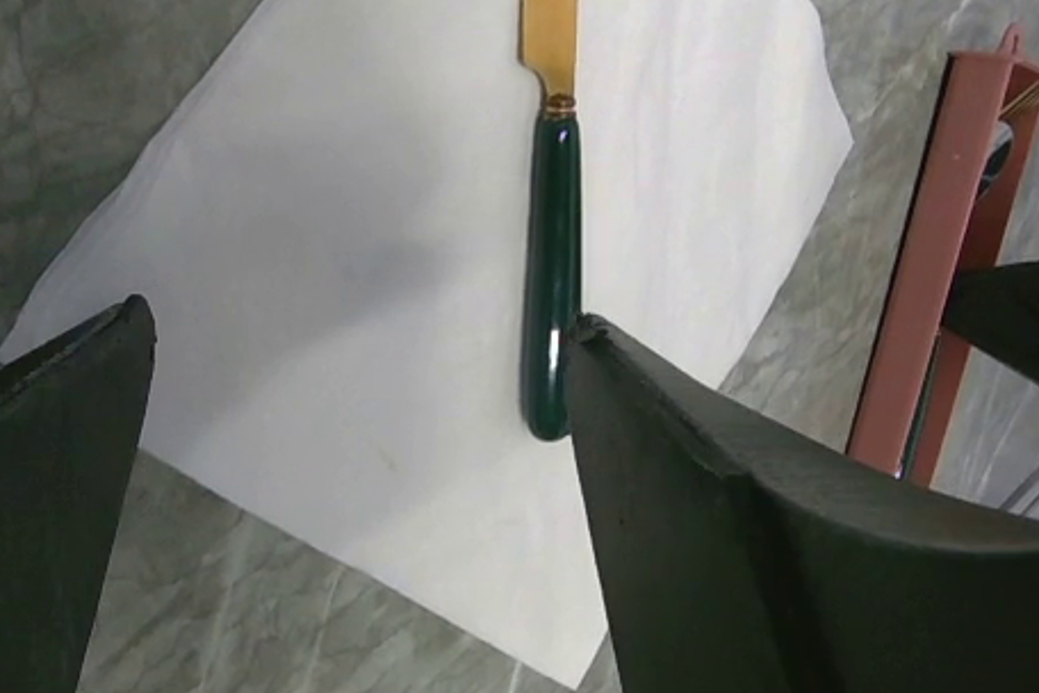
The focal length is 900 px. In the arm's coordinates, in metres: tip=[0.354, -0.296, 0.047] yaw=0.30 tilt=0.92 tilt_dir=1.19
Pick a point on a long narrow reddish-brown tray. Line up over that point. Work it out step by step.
Long narrow reddish-brown tray: pixel (953, 233)
Going straight down, the gripper lands at: (257, 284)
Gap right in the picture: about 0.295 m
Gap up in the picture: about -0.026 m, ignoring height (the point only appears above the landing spot because of the viewpoint)
Picture right, in the arm's axes = (cos(yaw), sin(yaw)) = (cos(0.30), sin(0.30)) = (0.955, 0.296)
Picture up, in the arm's axes = (-sin(yaw), cos(yaw)) = (-0.296, 0.955)
Move = gap right * picture right + gap up * picture up = 0.295 * (0.955, 0.296) + (-0.026) * (-0.296, 0.955) = (0.289, 0.062) m
Target = tip + move = (0.354, -0.296) + (0.289, 0.062) = (0.643, -0.234) m
Length of the move = sqrt(0.289^2 + 0.062^2) = 0.296 m
Lined up before moving (within 0.02 m)? 0.296 >= 0.02, so no
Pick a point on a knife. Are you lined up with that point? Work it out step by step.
Knife: pixel (554, 149)
Going straight down, the gripper lands at: (257, 284)
Gap right in the picture: about 0.075 m
Gap up in the picture: about 0.022 m
Picture right, in the arm's axes = (cos(yaw), sin(yaw)) = (cos(0.30), sin(0.30)) = (0.955, 0.296)
Picture up, in the arm's axes = (-sin(yaw), cos(yaw)) = (-0.296, 0.955)
Move = gap right * picture right + gap up * picture up = 0.075 * (0.955, 0.296) + 0.022 * (-0.296, 0.955) = (0.065, 0.043) m
Target = tip + move = (0.354, -0.296) + (0.065, 0.043) = (0.419, -0.253) m
Length of the move = sqrt(0.065^2 + 0.043^2) = 0.078 m
Lined up (within 0.02 m)? 0.078 >= 0.02, so no
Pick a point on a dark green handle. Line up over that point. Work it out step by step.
Dark green handle: pixel (554, 249)
Going straight down, the gripper lands at: (257, 284)
Gap right in the picture: about 0.076 m
Gap up in the picture: about -0.002 m
Picture right, in the arm's axes = (cos(yaw), sin(yaw)) = (cos(0.30), sin(0.30)) = (0.955, 0.296)
Picture up, in the arm's axes = (-sin(yaw), cos(yaw)) = (-0.296, 0.955)
Move = gap right * picture right + gap up * picture up = 0.076 * (0.955, 0.296) + (-0.002) * (-0.296, 0.955) = (0.073, 0.021) m
Target = tip + move = (0.354, -0.296) + (0.073, 0.021) = (0.427, -0.275) m
Length of the move = sqrt(0.073^2 + 0.021^2) = 0.076 m
Lined up before moving (within 0.02 m)? 0.076 >= 0.02, so no
